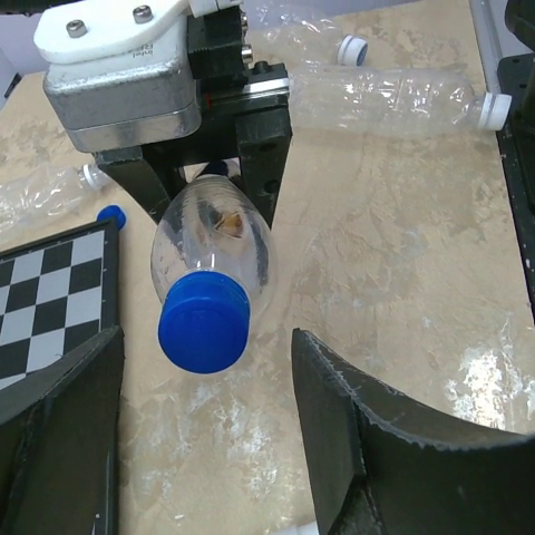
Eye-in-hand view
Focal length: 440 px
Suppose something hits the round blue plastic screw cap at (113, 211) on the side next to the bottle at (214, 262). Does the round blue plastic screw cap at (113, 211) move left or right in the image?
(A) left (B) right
A
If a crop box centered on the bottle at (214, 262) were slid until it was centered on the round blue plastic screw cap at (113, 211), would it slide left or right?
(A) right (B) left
B
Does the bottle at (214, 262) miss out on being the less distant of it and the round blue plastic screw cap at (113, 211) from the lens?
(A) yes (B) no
B
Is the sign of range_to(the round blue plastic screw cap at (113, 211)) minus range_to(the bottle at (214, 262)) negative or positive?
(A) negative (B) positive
B
